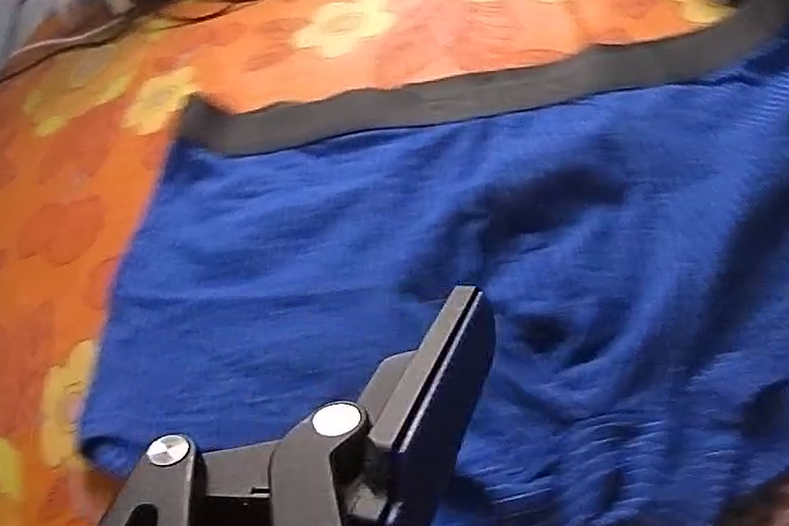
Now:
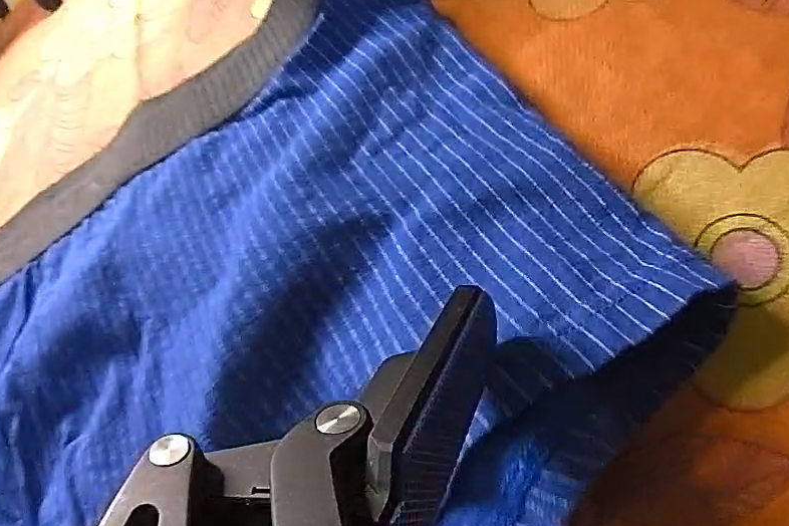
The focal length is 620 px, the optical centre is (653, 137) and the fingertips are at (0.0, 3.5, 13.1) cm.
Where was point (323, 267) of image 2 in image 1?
out of view
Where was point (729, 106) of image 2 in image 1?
out of view
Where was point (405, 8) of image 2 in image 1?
out of view
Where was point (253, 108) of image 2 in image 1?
[714, 80]
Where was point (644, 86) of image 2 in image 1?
out of view
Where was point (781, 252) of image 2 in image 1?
out of view
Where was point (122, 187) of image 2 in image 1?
[600, 94]
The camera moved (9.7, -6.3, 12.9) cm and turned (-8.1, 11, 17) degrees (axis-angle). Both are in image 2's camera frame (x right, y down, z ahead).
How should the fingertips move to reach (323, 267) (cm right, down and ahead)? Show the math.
Same point in image 1: out of view, so can't triangulate
Depth ≈ 14.1 cm
Right of the camera ≈ -8.5 cm
Down from the camera ≈ 3.4 cm
From the fingertips = (right, down, depth) − fingertips = (-8.5, 3.4, 14.1) − (0.0, 3.5, 13.1) = (-8.5, -0.1, 1.0) cm
Between the fingers? no
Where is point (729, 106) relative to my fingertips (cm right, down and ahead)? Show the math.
Same point in image 1: out of view, so can't triangulate
Depth ≈ 18.5 cm
Right of the camera = (x − centre x) × depth ÷ focal length = (729 − 653) × 18.5 ÷ 620 = 2.3 cm
Down from the camera = (y − centre y) × depth ÷ focal length = (106 − 137) × 18.5 ÷ 620 = -0.9 cm
From the fingertips = (right, down, depth) − fingertips = (2.3, -0.9, 18.5) − (0.0, 3.5, 13.1) = (2.3, -4.4, 5.4) cm
Between the fingers? no
